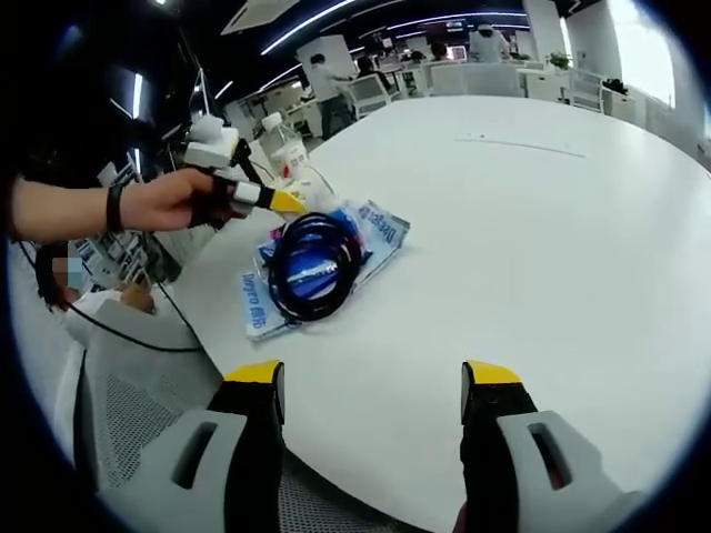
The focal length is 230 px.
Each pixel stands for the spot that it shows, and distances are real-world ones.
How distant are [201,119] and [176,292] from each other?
1.190 ft

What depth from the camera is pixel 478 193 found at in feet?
0.95

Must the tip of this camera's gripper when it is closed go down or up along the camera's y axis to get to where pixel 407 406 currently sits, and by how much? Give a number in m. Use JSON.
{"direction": "down", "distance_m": 0.053}

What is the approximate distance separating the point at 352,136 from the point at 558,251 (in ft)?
2.18

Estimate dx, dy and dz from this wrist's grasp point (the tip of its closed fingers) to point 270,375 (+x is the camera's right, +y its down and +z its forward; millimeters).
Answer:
(-52, -5, -42)

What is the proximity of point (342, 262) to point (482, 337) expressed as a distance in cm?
15.7

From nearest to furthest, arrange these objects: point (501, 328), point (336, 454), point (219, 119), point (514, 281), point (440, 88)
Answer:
point (336, 454)
point (501, 328)
point (514, 281)
point (219, 119)
point (440, 88)

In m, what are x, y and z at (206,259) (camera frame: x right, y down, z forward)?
(-0.344, 0.000, 0.425)

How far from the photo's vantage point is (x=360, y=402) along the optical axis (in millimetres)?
160

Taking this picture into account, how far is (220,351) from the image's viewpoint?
237mm

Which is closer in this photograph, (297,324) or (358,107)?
(297,324)

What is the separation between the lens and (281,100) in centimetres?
422.1

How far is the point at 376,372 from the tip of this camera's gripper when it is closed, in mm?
59

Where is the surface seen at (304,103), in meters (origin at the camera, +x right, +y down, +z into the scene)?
(-1.124, -2.887, 3.573)

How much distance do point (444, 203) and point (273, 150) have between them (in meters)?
0.27

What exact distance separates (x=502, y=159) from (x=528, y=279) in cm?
26.0

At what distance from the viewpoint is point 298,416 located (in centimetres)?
16.2

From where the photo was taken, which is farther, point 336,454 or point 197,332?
point 197,332

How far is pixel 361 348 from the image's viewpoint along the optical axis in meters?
0.20

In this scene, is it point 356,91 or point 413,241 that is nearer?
point 413,241

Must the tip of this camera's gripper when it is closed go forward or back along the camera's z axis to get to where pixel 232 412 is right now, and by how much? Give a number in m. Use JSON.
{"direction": "back", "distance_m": 0.068}

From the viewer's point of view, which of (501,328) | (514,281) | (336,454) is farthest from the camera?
(514,281)

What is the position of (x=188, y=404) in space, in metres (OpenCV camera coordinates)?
(-0.208, 0.171, 0.176)

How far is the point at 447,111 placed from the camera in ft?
2.06

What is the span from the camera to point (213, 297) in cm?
31.9

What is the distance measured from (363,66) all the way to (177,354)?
10.630 ft

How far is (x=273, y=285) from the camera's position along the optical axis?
0.26 meters
